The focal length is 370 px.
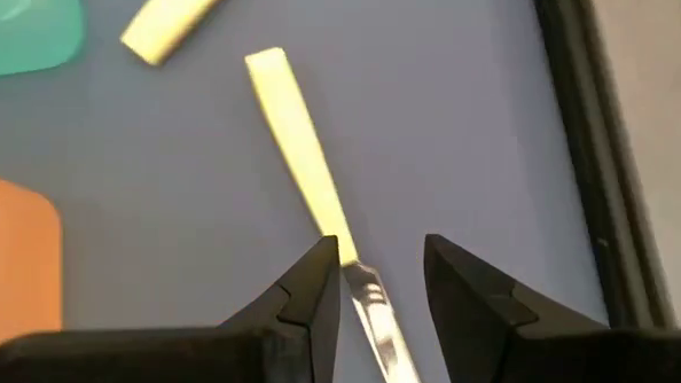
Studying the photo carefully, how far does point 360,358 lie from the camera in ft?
0.59

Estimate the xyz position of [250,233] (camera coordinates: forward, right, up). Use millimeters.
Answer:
(183, -44, -21)

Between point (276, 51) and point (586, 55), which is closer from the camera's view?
point (276, 51)

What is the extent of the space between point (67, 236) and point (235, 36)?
0.13 metres

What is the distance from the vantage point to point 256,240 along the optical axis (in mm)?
183

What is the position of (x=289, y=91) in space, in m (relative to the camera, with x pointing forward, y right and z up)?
(0.182, -0.025, 0.049)

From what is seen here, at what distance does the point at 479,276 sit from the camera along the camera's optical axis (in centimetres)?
7.9

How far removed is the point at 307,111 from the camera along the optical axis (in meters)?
0.18

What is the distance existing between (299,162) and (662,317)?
0.20m

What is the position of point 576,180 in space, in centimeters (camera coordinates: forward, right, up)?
(20.4, 13.0, 0.6)

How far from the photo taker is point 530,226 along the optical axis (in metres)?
0.20

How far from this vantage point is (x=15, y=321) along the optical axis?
127mm

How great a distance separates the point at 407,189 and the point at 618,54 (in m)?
0.14

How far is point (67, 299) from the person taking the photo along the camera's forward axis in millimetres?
170

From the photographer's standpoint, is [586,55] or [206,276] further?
[586,55]

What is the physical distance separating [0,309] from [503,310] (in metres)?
0.15

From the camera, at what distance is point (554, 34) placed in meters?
0.21

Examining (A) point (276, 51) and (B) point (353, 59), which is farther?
(B) point (353, 59)

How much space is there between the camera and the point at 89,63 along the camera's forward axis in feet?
0.61

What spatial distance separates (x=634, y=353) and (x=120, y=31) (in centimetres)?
23.2

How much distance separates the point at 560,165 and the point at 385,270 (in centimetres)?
11.4
